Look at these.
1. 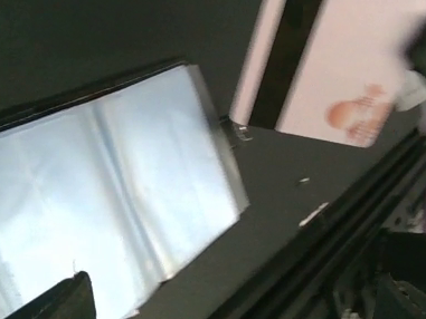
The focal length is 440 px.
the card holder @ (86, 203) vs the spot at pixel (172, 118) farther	The spot at pixel (172, 118)
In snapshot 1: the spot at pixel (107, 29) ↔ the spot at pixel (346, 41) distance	12.3 cm
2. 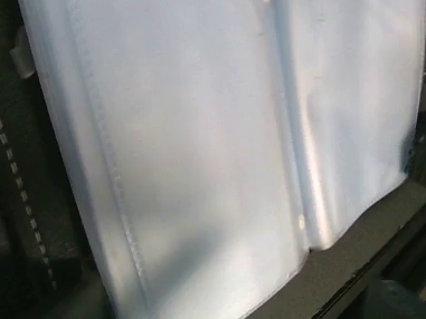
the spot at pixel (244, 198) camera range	11.6 cm
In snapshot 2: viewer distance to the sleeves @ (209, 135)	10.8 cm
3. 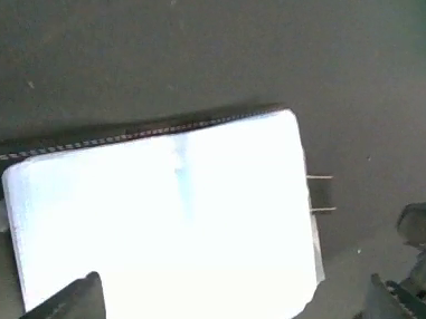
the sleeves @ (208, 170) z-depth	18.1 cm
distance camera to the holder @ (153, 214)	16.4 cm
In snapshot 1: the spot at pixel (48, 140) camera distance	17.5 cm
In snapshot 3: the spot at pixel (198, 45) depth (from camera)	19.4 cm
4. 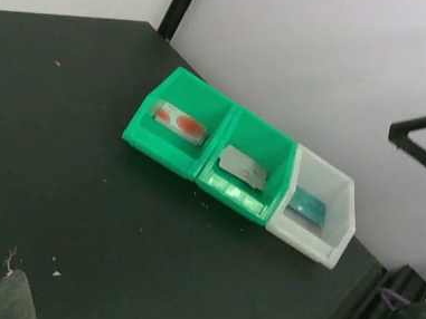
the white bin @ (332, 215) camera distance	72.7 cm
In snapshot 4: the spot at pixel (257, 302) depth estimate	55.7 cm
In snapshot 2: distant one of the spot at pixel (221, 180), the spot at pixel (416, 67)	The spot at pixel (416, 67)
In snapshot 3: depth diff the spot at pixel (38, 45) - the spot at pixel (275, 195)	-5.8 cm
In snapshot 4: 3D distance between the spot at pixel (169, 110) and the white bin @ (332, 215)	32.6 cm
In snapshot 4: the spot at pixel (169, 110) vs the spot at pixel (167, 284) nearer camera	The spot at pixel (167, 284)
